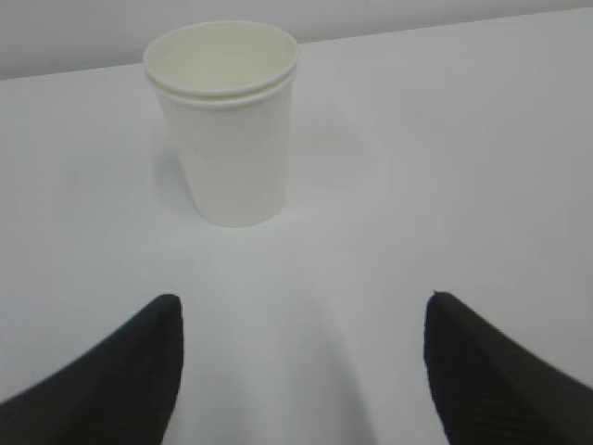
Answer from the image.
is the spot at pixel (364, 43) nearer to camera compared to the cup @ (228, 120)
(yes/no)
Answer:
no
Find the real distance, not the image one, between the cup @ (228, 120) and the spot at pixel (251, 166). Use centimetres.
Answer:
roughly 3.0 cm
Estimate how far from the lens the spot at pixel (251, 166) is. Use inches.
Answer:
roughly 8.5 in
